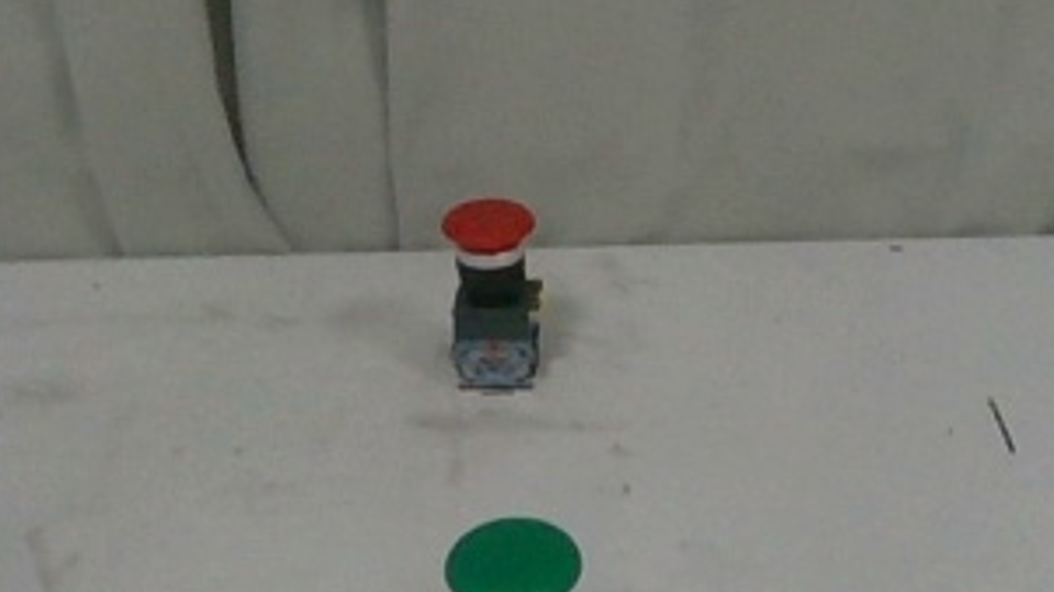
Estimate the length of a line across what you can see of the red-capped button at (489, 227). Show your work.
Physical size ≈ 3.7 cm
Endpoints: (442, 227), (534, 227)
Size in the image = 534 - 442 = 92 px
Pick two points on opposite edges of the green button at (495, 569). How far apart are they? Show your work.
Physical size ≈ 3.7 cm
Endpoints: (446, 569), (579, 569)
Size in the image = 579 - 446 = 133 px
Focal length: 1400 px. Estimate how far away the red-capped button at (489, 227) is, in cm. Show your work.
Distance = focal length * physical size / size in the image = 1400 * 3.7 / 92 = 56.3 cm
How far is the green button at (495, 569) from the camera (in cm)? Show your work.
Distance = focal length * physical size / size in the image = 1400 * 3.7 / 133 = 38.9 cm
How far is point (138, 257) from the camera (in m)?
0.704
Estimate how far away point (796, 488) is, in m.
0.536
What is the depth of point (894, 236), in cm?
70.1
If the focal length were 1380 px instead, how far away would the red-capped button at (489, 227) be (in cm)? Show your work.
Distance = focal length * physical size / size in the image = 1380 * 3.7 / 92 = 55.5 cm
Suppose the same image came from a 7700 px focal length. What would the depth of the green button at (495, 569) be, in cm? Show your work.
Distance = focal length * physical size / size in the image = 7700 * 3.7 / 133 = 214.2 cm
